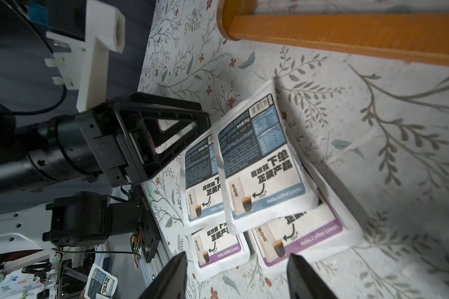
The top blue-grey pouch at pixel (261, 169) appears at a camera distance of 0.168 m.
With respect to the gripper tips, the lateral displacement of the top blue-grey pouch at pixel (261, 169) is 0.019 m right.
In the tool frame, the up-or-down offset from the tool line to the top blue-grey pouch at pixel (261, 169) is 0.006 m up.
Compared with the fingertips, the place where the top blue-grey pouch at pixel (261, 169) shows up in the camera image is higher.
